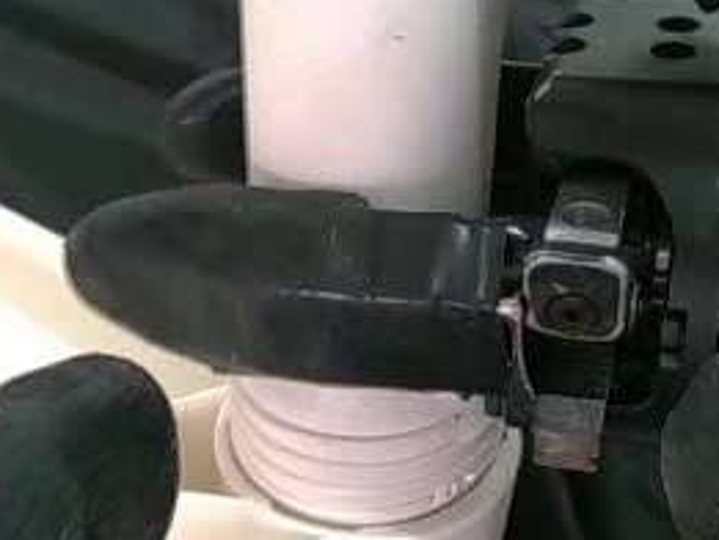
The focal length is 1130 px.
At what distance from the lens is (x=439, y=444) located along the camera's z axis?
181mm

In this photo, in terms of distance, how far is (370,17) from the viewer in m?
0.15

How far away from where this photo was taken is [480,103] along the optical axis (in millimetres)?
161

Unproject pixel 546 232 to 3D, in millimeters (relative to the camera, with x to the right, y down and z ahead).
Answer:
(23, -4, 142)

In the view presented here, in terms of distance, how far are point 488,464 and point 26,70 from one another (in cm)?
25.1

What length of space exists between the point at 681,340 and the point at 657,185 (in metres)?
0.02

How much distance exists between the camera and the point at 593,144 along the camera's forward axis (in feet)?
0.48

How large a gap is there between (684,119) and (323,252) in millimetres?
48

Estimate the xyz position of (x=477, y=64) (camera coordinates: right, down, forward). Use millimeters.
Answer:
(16, -28, 157)

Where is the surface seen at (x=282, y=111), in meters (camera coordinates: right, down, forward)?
(-0.011, -0.022, 0.160)

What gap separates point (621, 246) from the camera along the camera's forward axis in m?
0.14

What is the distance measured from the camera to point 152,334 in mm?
172

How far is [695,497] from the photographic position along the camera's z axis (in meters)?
0.10

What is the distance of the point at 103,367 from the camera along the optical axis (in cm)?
9.5

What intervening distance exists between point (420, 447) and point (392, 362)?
0.04 metres

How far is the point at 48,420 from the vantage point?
0.08 m

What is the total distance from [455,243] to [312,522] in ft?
0.22
